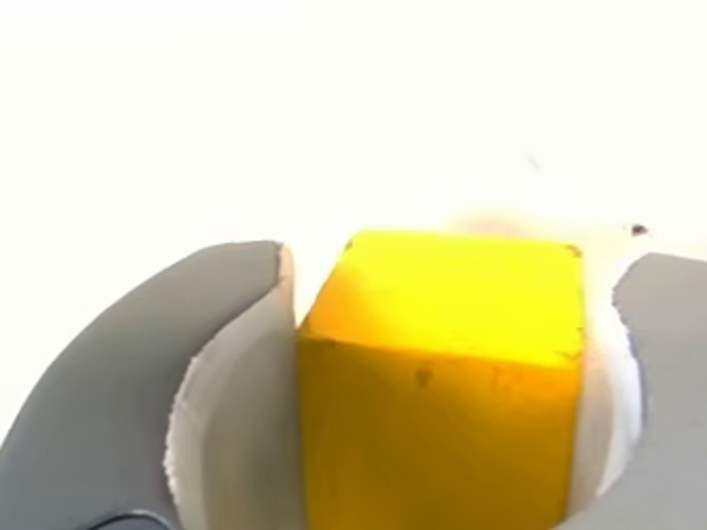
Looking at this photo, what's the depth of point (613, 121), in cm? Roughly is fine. 18 cm
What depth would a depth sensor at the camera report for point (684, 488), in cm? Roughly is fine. 7 cm
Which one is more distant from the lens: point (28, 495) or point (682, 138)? Point (682, 138)
